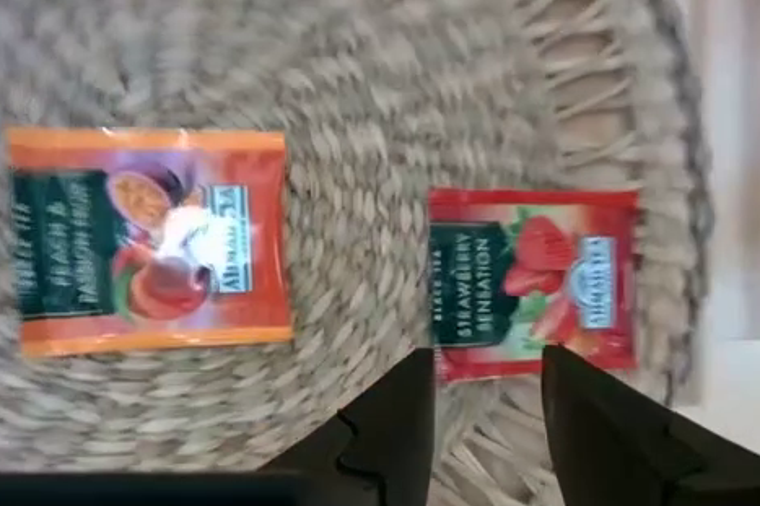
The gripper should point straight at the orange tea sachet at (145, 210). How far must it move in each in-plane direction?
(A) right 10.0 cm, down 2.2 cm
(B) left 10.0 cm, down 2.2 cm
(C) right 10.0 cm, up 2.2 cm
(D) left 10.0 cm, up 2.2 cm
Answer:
D
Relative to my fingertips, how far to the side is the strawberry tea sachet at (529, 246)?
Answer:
right 2.0 cm
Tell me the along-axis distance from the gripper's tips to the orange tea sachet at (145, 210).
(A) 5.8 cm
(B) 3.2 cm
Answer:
A
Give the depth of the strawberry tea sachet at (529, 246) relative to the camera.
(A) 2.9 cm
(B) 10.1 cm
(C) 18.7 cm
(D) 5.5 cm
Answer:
C
